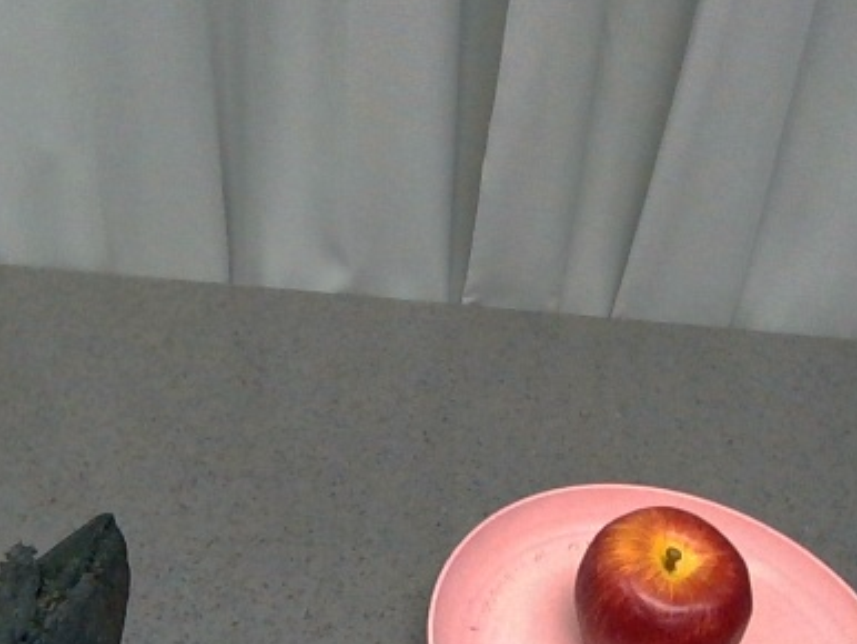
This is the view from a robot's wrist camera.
> Work out how far the gripper fingertips are from the apple. Give it in m. Tell me briefly.
From the fingertips, the distance to the apple comes to 0.317 m.
